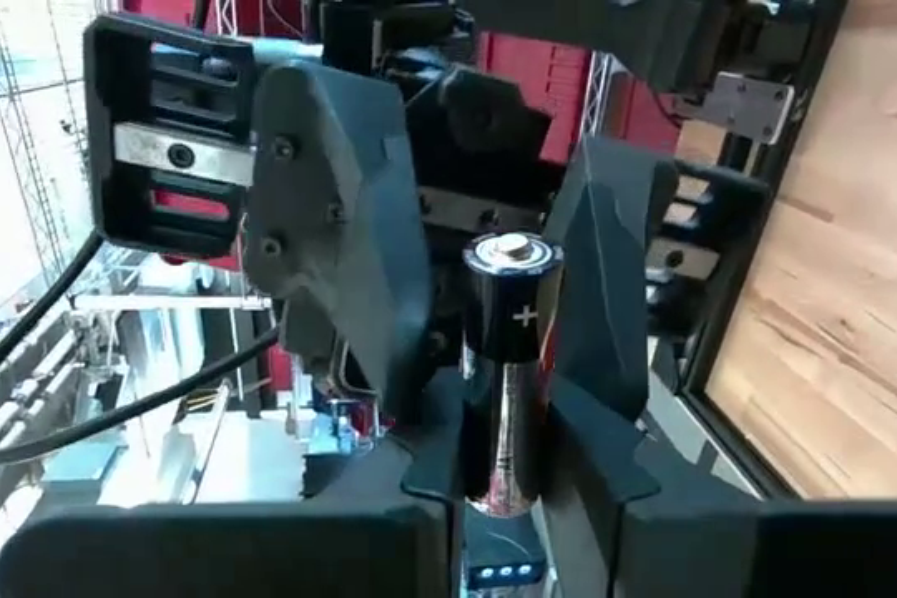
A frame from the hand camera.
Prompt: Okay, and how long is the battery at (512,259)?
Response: approx. 48 mm

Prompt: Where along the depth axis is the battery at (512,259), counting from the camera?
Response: approx. 80 mm

